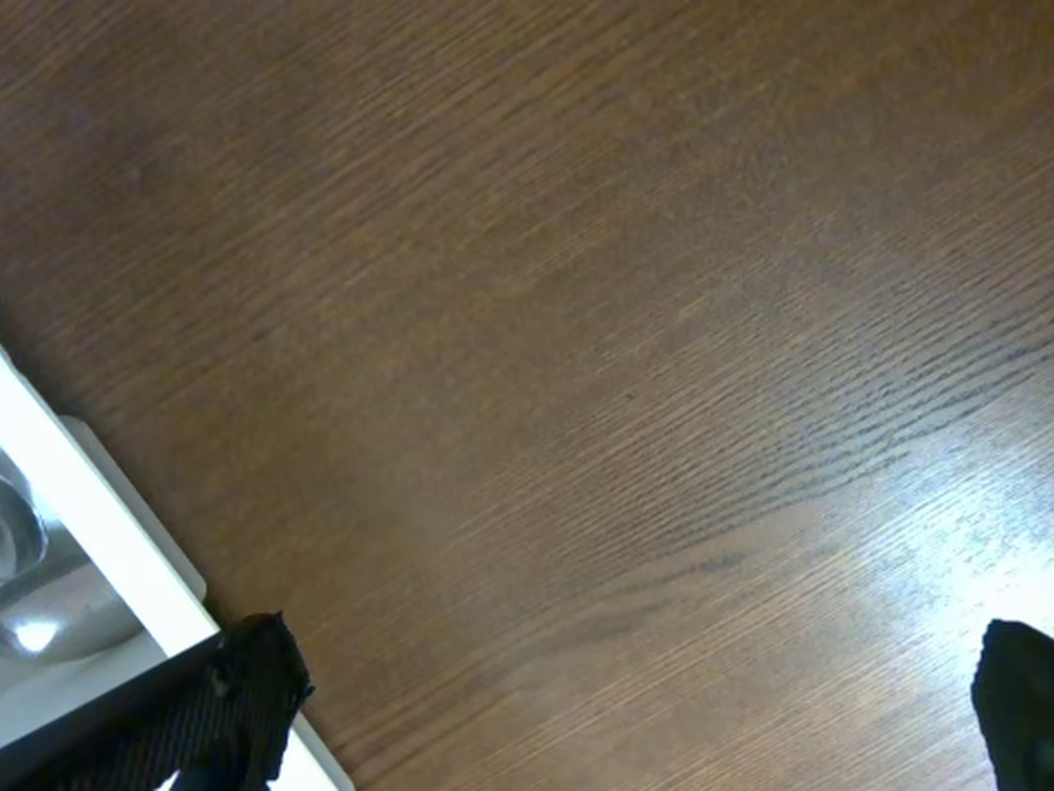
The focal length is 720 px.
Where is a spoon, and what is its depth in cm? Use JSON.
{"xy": [53, 616], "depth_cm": 24.9}
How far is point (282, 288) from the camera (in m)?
0.250
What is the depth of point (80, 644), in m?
0.253
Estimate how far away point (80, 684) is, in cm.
25.8
